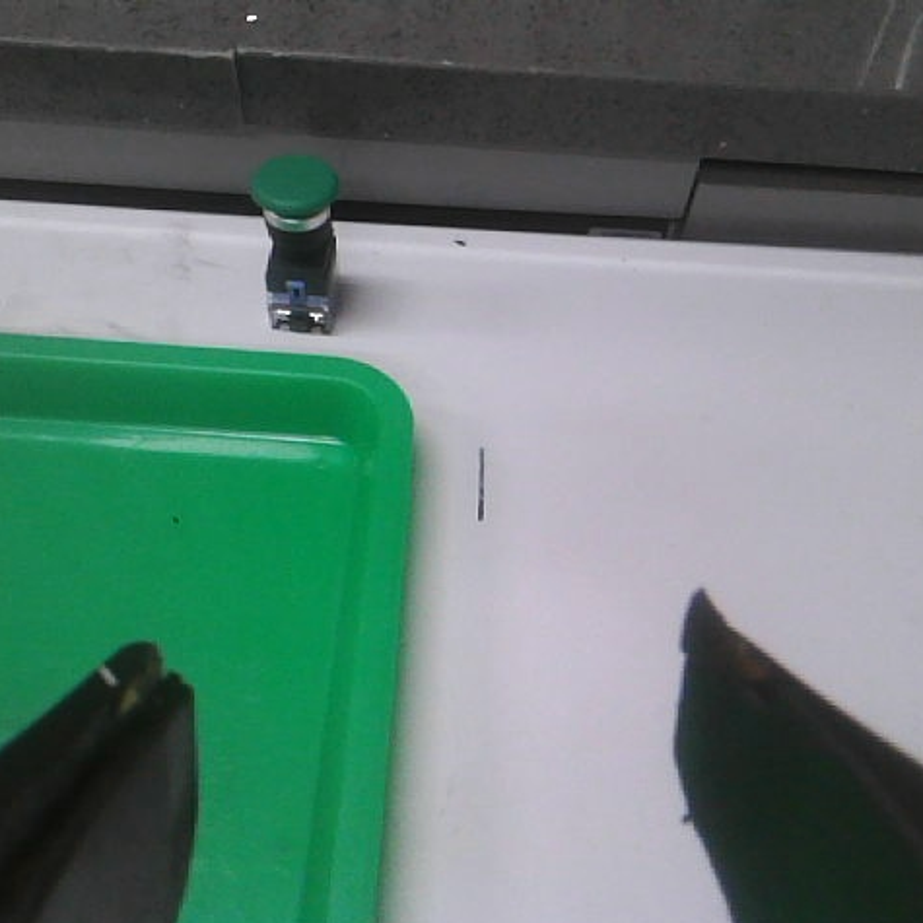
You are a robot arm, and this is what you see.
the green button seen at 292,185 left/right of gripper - left
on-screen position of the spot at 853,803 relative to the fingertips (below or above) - below
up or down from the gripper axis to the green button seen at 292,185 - up
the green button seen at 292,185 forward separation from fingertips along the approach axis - 0.323 metres
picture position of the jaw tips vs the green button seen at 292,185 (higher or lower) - lower
